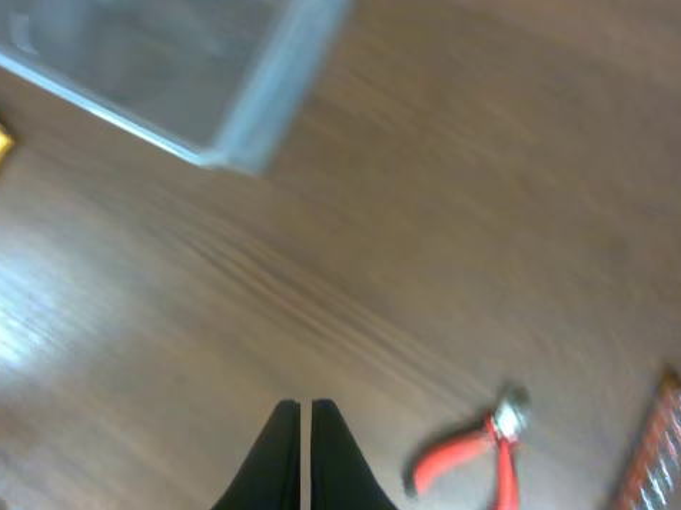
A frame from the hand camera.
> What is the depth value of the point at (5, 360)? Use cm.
The z-distance from the camera to the point at (5, 360) is 40 cm.
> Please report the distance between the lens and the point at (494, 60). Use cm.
The point at (494, 60) sits 35 cm from the camera.
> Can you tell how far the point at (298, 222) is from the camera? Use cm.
From where the picture was taken, the point at (298, 222) is about 37 cm away.
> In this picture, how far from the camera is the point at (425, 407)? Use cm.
The point at (425, 407) lies at roughly 35 cm from the camera.
